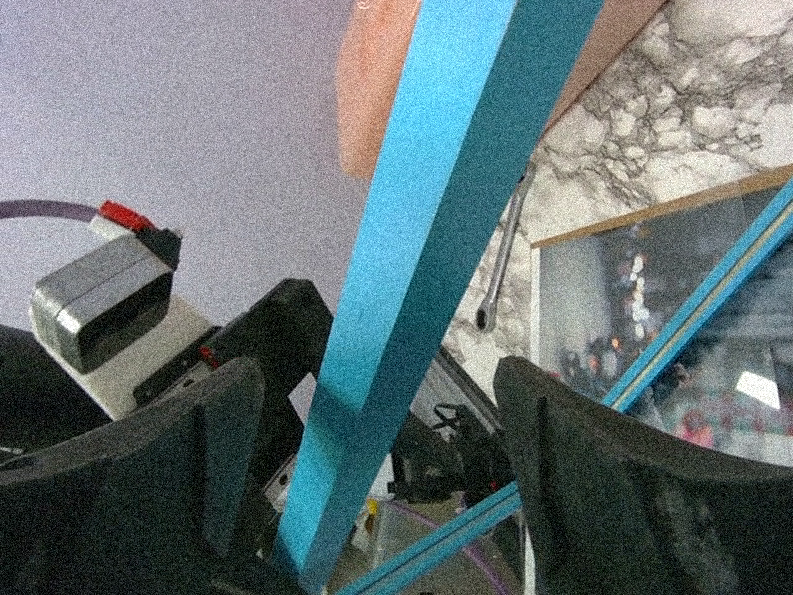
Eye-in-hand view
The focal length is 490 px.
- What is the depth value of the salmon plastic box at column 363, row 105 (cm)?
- 52.6 centimetres
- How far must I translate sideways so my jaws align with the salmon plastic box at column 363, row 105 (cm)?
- left: 3.0 centimetres
